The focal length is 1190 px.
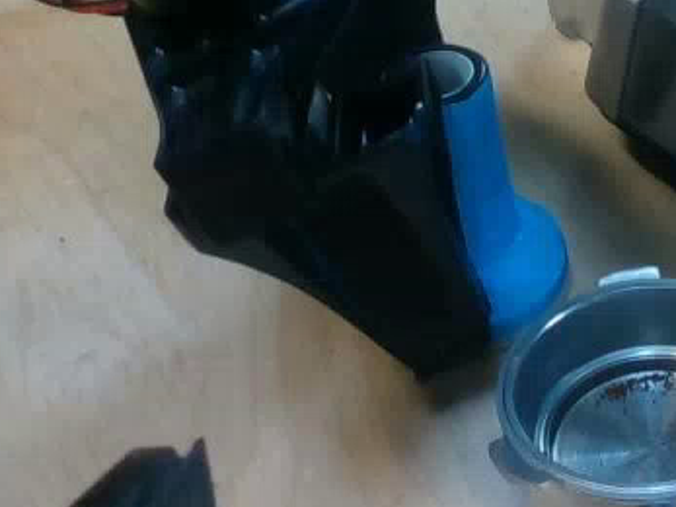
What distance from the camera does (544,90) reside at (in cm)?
36.9

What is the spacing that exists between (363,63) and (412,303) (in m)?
0.053

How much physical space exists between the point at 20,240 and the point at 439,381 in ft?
0.469

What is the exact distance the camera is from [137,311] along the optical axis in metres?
0.334

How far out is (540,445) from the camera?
24.4cm

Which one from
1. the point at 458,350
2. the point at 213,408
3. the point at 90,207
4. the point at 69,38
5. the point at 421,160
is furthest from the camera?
the point at 69,38

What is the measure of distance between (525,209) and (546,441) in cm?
7.5

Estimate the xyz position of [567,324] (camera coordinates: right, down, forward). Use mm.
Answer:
(49, 15, 251)

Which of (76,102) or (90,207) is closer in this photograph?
(90,207)

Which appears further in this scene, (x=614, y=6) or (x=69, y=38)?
(x=69, y=38)

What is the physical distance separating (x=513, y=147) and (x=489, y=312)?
8.1 centimetres

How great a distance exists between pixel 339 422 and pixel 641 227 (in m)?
0.098

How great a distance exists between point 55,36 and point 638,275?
269mm

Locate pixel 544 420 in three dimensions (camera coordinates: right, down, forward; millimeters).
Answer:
(43, 35, 248)

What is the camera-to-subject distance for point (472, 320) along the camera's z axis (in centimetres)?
26.4

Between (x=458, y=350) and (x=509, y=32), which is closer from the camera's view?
(x=458, y=350)

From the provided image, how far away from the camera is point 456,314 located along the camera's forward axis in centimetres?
26.3

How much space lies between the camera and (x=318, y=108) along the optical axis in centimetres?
22.6

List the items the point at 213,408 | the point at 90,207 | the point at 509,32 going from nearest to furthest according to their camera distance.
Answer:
the point at 213,408, the point at 90,207, the point at 509,32

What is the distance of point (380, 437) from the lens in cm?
28.5

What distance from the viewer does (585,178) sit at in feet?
1.102

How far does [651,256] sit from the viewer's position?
30.8 cm

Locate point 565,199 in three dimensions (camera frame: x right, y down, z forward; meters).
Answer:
(0.064, -0.015, 0.331)
